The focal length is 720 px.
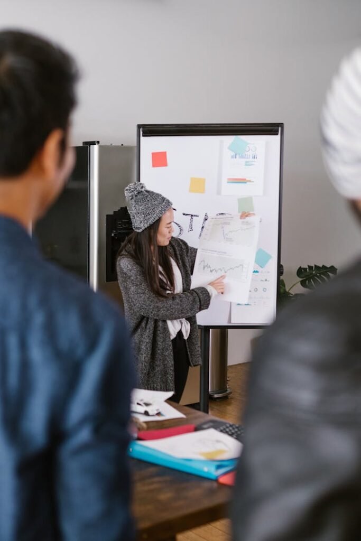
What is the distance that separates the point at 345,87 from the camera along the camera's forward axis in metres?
0.79

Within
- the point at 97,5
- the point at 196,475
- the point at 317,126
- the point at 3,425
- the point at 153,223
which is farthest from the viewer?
the point at 317,126

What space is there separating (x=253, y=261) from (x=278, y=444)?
3039 millimetres

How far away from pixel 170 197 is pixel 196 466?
234 centimetres

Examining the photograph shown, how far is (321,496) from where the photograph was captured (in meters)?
0.62

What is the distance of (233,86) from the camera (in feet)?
18.2

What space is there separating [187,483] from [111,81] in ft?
12.3

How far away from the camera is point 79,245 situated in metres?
4.27

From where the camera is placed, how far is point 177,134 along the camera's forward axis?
3770mm

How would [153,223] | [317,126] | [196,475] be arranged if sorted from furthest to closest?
[317,126], [153,223], [196,475]

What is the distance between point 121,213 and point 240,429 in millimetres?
2574

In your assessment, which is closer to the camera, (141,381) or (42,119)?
(42,119)

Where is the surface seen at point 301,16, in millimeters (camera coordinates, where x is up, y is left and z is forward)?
(2084, -991, 5910)

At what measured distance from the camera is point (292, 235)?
235 inches

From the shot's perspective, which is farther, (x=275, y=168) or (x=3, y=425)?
(x=275, y=168)

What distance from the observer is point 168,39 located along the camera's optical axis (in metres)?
5.16

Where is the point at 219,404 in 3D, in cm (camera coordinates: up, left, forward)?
(-90, -26, 485)

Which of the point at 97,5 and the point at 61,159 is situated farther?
the point at 97,5

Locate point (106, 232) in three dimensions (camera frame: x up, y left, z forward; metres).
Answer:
(0.22, 0.43, 4.20)

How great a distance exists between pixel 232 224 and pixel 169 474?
87.8 inches

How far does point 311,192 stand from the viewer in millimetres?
6074

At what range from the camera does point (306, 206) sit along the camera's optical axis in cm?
605

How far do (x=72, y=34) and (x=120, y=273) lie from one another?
2.13m
